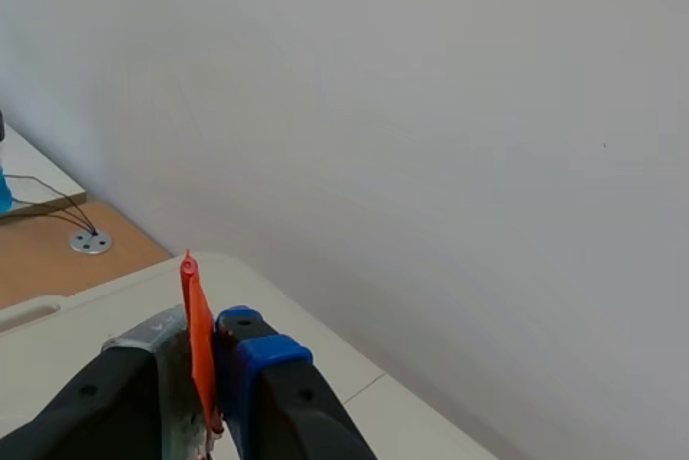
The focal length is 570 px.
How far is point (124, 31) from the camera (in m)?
0.901
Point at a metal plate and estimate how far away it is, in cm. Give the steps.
Position in the image: (84, 242)
Edges: (70, 242), (111, 242)
Apparent span = 111 - 70 = 41 px
Physical span ~ 7.3 cm
Distance = focal length * physical span / apparent span = 570 * 7.3 / 41 = 101.5 cm
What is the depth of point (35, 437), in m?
0.076
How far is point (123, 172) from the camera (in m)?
1.054
